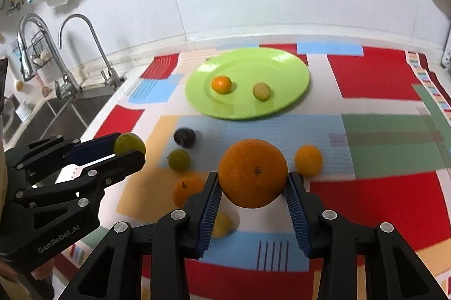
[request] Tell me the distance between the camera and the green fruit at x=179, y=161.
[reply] Approximately 22.5 centimeters.
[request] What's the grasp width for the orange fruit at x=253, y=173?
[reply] 3.7 centimeters, roughly.
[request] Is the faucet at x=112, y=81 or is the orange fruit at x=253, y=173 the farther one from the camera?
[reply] The farther one is the faucet.
